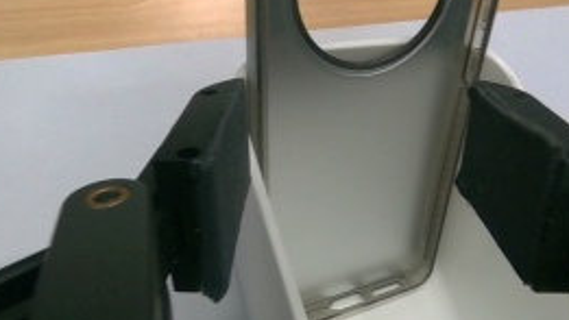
**Question:** Give me the depth of the phone case near 356,149.
**Answer:** 161 millimeters.

**Question:** Give me the depth of the spot at pixel 195,75.
**Answer:** 251 millimeters.

**Question:** Give me the depth of the spot at pixel 57,31.
**Answer:** 279 millimeters.

**Question:** Give me the depth of the spot at pixel 99,44.
**Answer:** 278 millimeters.

**Question:** Give me the depth of the spot at pixel 275,29.
**Answer:** 127 millimeters.

**Question:** Give me the depth of the spot at pixel 277,301.
**Answer:** 118 millimeters.

**Question:** Tell me how far into the scene the spot at pixel 291,40 sits, measured from the camera.
**Answer:** 130 millimeters.

**Question:** distance the spot at pixel 99,44 and the phone case near 356,149
**Answer:** 186 millimeters.

